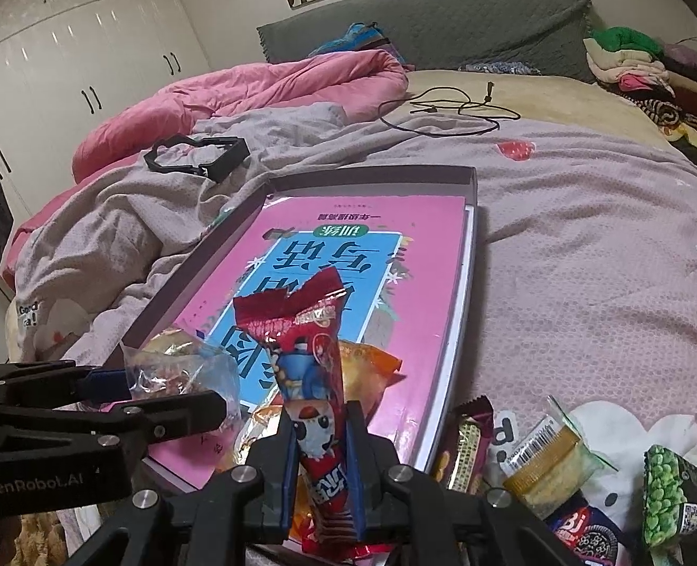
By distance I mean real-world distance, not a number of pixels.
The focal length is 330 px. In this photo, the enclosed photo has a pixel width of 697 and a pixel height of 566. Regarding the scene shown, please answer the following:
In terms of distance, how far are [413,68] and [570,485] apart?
2.075m

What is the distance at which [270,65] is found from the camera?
854 millimetres

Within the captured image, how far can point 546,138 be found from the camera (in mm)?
390

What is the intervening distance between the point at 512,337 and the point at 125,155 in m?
0.861

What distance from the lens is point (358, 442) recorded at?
0.290 feet

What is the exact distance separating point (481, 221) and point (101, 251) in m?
0.401

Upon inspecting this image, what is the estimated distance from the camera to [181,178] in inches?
14.31

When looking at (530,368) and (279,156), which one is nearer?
(530,368)

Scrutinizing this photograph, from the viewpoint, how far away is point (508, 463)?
3.99 inches

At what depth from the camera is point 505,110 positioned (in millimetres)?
597

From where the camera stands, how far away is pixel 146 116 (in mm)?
603

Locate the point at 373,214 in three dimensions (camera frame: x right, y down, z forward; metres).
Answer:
(0.023, -0.062, 0.289)

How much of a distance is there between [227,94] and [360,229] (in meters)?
0.785

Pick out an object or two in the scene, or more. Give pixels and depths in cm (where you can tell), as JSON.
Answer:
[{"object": "green pea pack", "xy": [669, 492]}, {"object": "yellow cake pack", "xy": [543, 459], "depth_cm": 9.4}, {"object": "red snack packet", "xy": [310, 359], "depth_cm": 9.4}, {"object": "brown bar", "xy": [469, 439], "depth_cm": 10.9}]

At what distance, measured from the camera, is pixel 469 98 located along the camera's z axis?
2.335 ft

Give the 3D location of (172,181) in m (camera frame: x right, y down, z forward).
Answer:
(-0.221, -0.139, 0.359)

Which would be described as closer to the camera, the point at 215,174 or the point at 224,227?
the point at 224,227

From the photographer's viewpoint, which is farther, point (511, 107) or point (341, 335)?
point (511, 107)
